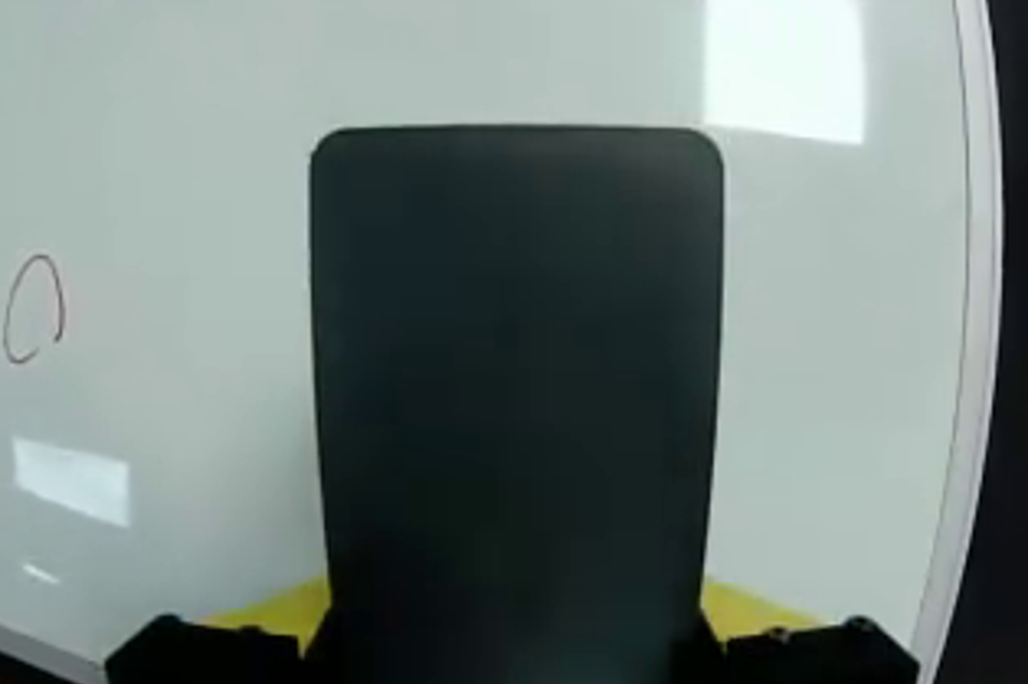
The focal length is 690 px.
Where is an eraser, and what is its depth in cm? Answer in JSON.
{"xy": [515, 466], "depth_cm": 8.4}
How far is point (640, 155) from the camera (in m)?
0.079
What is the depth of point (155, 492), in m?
0.231
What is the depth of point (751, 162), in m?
0.216
